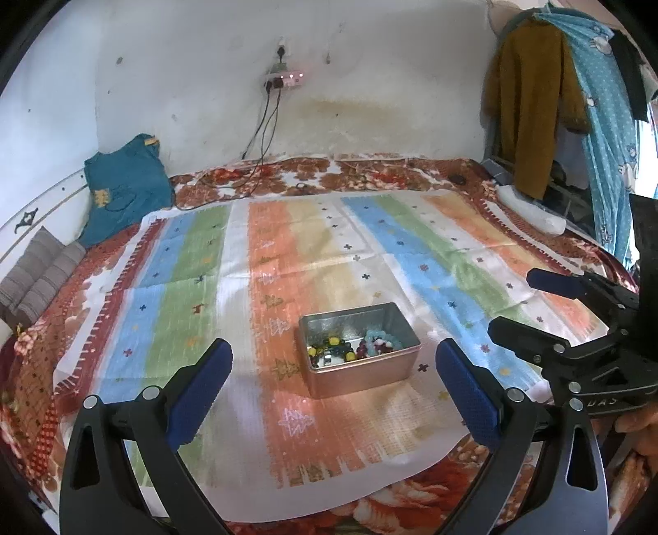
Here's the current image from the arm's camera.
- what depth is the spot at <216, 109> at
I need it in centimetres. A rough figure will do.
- 86 centimetres
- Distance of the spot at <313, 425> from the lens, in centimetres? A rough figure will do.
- 26 centimetres
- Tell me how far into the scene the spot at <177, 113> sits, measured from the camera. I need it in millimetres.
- 818 millimetres
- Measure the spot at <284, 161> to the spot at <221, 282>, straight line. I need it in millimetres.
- 782 millimetres
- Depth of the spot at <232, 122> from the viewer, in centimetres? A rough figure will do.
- 92 centimetres
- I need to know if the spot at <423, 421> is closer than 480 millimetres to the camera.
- yes
